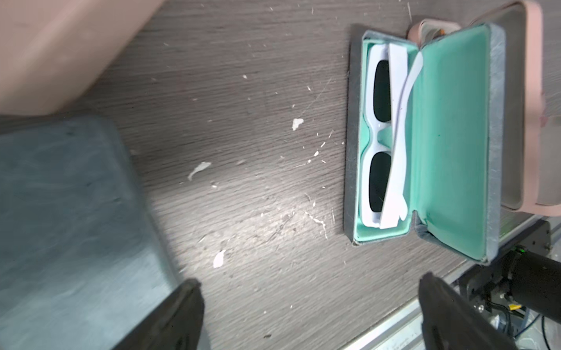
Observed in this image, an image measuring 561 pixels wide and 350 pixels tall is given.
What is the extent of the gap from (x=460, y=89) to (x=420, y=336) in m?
0.246

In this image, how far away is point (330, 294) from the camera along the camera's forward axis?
0.233 meters

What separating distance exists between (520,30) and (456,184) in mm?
122

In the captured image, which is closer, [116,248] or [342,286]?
[116,248]

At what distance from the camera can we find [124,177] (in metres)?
0.133

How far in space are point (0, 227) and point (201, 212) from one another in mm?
87

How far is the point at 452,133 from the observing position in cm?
19.3

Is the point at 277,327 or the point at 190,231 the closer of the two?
the point at 190,231

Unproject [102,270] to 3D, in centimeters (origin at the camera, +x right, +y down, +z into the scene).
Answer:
(-8.1, 4.0, 13.5)

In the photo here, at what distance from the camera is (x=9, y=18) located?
7.5cm

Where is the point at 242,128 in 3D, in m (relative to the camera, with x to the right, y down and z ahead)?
(-0.026, -0.031, 0.183)

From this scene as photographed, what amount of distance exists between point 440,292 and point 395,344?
0.237m

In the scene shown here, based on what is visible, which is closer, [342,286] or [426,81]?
[426,81]

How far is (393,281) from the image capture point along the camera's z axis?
0.856ft

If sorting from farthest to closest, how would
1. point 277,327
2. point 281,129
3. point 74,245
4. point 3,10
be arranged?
point 277,327 → point 281,129 → point 74,245 → point 3,10

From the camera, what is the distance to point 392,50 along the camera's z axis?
0.199 m

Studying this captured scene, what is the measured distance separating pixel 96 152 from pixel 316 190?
143mm

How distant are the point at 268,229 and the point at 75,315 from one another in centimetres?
10.9

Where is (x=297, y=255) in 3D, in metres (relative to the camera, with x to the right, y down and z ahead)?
(0.015, 0.059, 0.214)

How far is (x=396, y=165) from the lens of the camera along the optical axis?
0.210 meters

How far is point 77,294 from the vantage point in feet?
0.433

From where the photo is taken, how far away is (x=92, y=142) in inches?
4.97

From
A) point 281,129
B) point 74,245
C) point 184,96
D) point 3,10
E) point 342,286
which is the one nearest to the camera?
point 3,10
